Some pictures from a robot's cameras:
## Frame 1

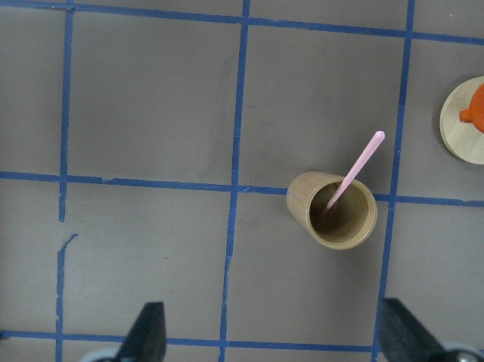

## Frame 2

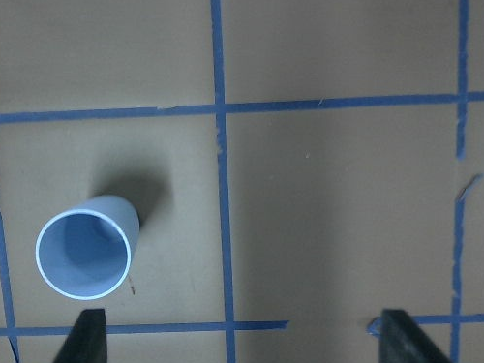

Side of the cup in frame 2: left.
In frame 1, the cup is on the right.
